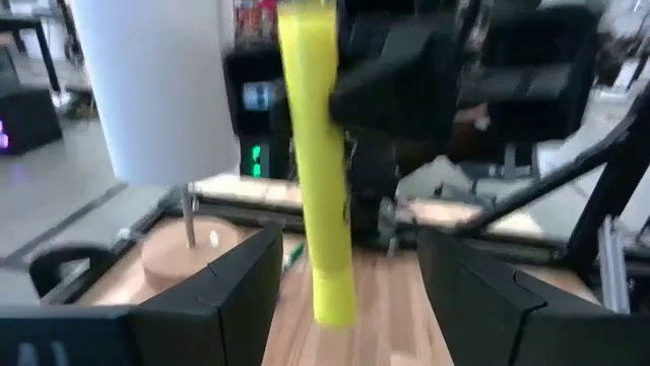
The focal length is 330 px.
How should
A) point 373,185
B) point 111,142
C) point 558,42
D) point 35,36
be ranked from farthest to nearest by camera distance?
point 35,36, point 373,185, point 111,142, point 558,42

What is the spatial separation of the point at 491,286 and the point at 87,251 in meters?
0.550

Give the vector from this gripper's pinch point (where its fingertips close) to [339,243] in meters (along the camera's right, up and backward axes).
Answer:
(-0.005, -0.003, -0.017)

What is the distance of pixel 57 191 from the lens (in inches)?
95.81

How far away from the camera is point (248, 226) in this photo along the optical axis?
604 millimetres

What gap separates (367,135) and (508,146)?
0.085m

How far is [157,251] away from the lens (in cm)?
48.3

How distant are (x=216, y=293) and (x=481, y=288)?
56 millimetres

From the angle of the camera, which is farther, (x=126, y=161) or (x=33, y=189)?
(x=33, y=189)

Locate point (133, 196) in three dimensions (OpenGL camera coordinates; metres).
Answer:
(-1.455, -0.075, -2.453)

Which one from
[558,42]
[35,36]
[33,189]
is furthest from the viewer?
[35,36]

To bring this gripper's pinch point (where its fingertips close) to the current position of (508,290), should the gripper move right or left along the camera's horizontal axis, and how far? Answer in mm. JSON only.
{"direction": "right", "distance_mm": 26}

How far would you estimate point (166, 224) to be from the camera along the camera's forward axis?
23.15 inches

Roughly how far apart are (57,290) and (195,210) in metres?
0.239

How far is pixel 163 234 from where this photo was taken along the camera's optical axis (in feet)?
1.710

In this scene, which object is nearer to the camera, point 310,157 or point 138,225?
point 310,157

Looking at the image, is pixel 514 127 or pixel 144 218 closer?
pixel 514 127

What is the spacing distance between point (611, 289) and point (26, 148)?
157.13 inches

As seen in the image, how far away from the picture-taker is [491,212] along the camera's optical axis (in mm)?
549

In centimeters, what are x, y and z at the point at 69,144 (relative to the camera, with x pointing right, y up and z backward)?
(-253.1, 41.0, -319.4)

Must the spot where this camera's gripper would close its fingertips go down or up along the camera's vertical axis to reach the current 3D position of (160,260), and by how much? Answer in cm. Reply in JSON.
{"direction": "down", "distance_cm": 8.6}

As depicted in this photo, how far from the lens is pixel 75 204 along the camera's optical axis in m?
2.304

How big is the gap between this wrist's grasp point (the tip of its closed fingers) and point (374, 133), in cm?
4.1

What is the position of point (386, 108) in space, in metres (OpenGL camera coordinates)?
(0.022, 0.029, -0.123)

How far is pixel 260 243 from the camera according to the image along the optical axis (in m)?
0.087

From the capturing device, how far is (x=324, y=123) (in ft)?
0.353

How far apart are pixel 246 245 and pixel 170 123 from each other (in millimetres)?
309
